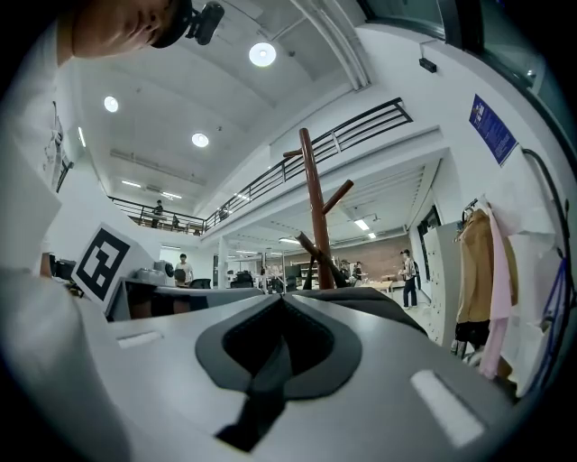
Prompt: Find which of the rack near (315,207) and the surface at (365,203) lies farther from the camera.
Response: the surface at (365,203)

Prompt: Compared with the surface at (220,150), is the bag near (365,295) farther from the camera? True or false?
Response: false

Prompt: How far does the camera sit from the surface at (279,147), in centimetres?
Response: 343.2 centimetres

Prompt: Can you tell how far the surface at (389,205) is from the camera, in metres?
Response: 3.035 metres

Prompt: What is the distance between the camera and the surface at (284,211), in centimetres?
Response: 266.5 centimetres

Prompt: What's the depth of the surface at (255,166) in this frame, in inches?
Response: 177.3 inches

